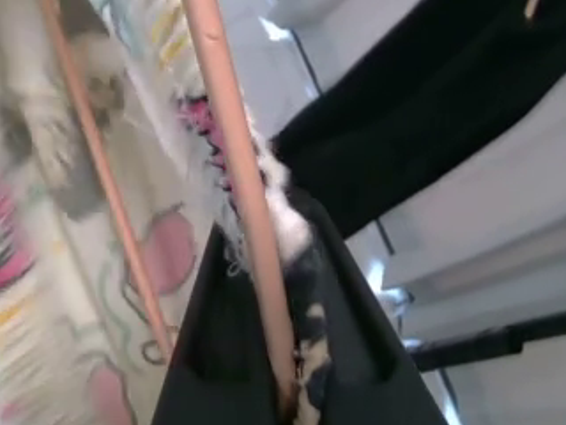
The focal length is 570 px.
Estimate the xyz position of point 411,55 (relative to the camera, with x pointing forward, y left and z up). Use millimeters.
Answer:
(573, -122, 151)

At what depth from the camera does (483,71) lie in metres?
0.485

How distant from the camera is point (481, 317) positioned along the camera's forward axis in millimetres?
1398

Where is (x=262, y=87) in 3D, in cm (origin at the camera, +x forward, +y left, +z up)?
(158.9, 5.9, 34.3)

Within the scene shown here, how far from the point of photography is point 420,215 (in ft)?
5.064

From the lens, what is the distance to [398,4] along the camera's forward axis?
1.468 m

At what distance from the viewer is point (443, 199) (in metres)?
1.486

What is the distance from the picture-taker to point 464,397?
1.535 metres

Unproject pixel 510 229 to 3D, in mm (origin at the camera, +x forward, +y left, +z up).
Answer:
(1329, -500, -38)

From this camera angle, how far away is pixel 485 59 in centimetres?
48.8

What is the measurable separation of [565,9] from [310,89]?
1.242 m

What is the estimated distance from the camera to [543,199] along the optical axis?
1.302 metres

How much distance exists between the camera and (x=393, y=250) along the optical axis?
63.66 inches
